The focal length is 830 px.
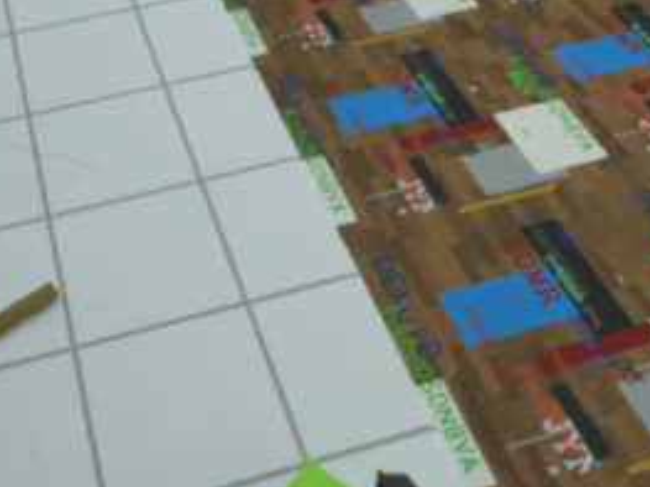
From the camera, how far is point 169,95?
1.026ft

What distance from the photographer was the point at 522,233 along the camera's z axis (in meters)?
1.086

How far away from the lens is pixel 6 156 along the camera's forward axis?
28.8 centimetres

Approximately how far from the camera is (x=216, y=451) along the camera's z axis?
225mm

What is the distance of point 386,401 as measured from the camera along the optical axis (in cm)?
23.8

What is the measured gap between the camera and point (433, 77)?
1.268 metres

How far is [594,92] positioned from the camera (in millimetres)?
1261

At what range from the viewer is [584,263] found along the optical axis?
106.2 centimetres
